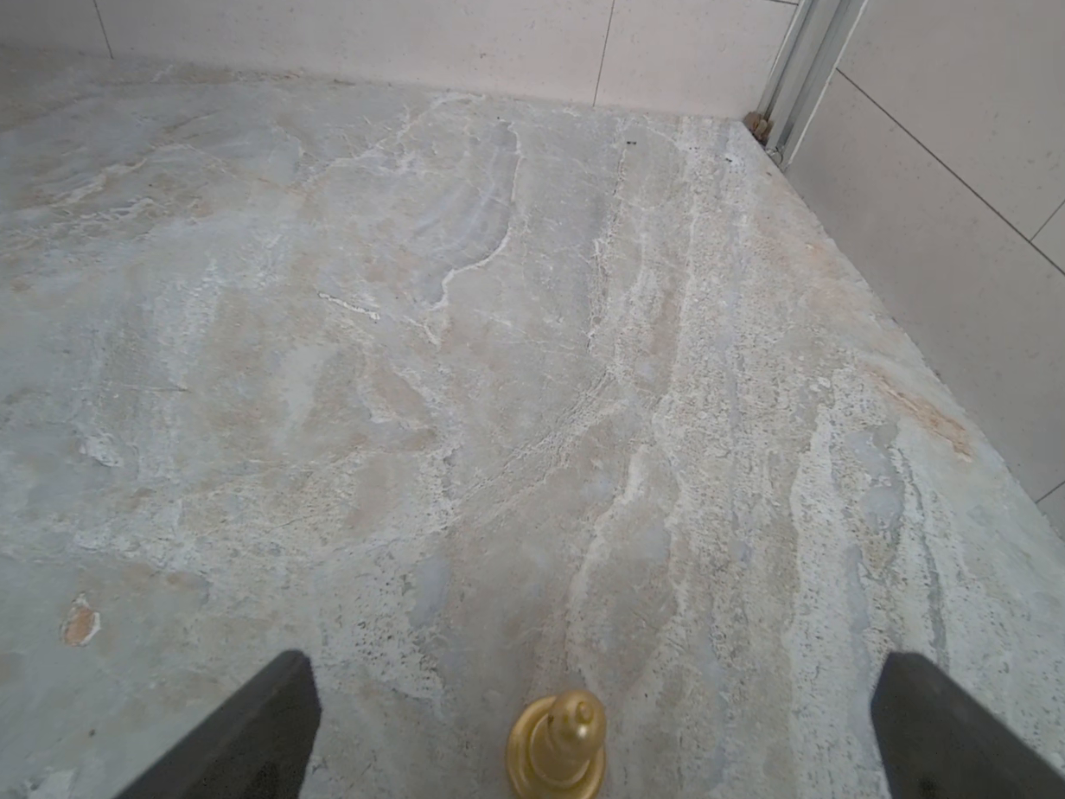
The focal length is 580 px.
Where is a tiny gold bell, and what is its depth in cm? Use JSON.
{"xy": [558, 738], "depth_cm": 13.6}
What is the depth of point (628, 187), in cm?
36.1
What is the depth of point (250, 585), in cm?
16.8
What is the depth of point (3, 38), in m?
0.336
